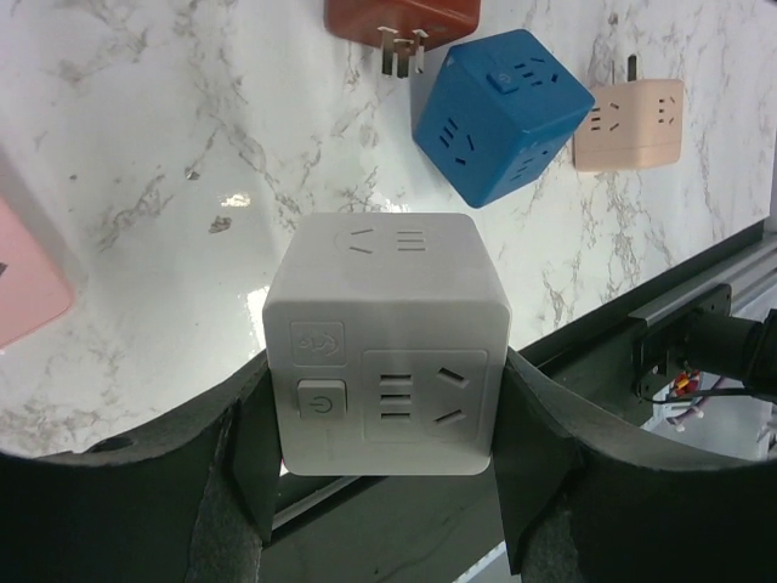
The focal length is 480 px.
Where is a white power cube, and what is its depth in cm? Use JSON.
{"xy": [386, 309], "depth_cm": 10.8}
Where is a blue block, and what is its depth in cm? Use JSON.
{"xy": [505, 106], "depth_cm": 21.4}
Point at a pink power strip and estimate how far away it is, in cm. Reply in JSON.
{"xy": [37, 294], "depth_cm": 18.4}
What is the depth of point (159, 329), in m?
0.212
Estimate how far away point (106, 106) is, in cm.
18.7
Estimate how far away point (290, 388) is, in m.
0.117
